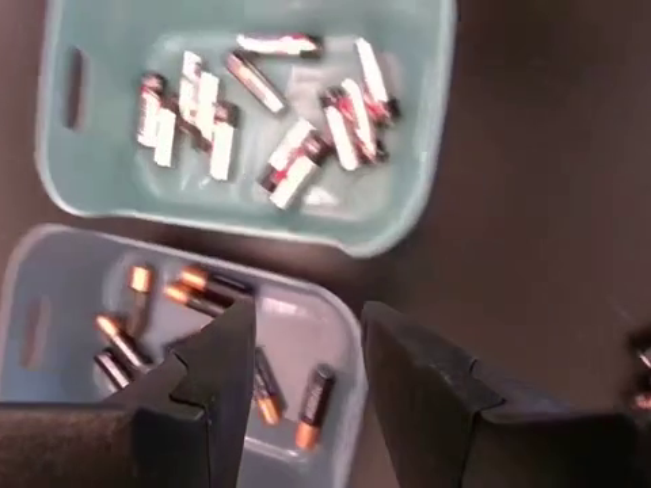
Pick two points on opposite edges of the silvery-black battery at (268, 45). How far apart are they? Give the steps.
True span ~ 5.4 cm
Opposite edges: (238, 45), (322, 45)
Span in the image = 322 - 238 = 84 px
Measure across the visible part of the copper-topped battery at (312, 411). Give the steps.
True span ~ 5.3 cm
Opposite edges: (303, 447), (325, 365)
Span in the image = sqrt((325 - 303)**2 + (447 - 365)**2) = 85 px
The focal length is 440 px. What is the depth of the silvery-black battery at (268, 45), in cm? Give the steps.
Distance = focal length * true span / span in the image = 440 * 5.4 / 84 = 28.3 cm
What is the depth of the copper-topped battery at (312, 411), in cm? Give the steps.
Distance = focal length * true span / span in the image = 440 * 5.3 / 85 = 27.4 cm
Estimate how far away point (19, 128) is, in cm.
34.1
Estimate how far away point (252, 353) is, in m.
0.094
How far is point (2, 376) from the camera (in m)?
0.255
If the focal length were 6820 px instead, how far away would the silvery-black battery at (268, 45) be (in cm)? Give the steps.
Distance = focal length * true span / span in the image = 6820 * 5.4 / 84 = 438.4 cm
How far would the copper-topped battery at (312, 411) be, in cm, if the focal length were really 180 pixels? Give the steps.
Distance = focal length * true span / span in the image = 180 * 5.3 / 85 = 11.2 cm
